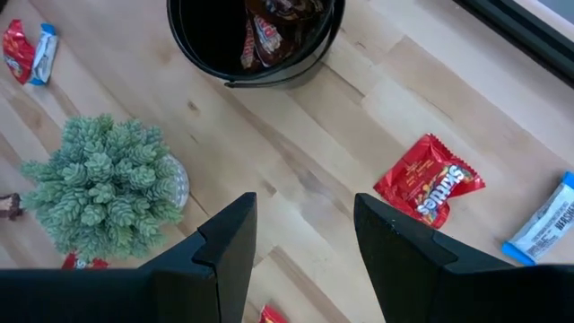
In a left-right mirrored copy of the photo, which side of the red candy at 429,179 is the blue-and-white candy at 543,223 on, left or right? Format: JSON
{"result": "left"}

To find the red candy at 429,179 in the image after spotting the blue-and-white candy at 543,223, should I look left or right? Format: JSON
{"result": "left"}

